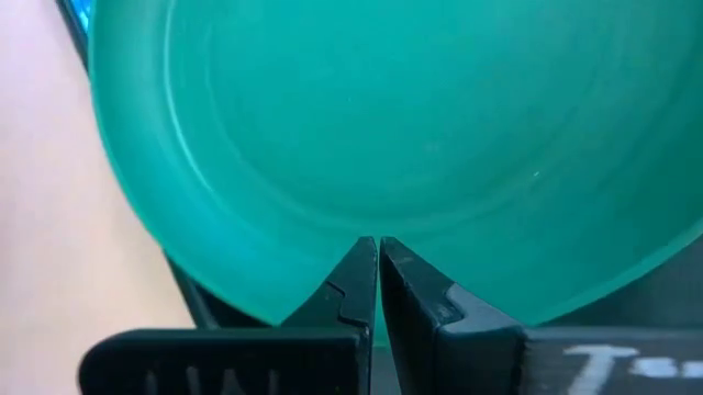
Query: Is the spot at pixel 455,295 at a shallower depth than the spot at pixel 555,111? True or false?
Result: true
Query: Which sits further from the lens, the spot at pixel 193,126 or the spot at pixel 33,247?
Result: the spot at pixel 33,247
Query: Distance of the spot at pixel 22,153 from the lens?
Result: about 9.5 inches
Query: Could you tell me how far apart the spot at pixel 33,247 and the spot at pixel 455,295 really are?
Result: about 10.9 inches
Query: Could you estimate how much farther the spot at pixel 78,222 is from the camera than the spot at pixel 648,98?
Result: about 3.5 inches
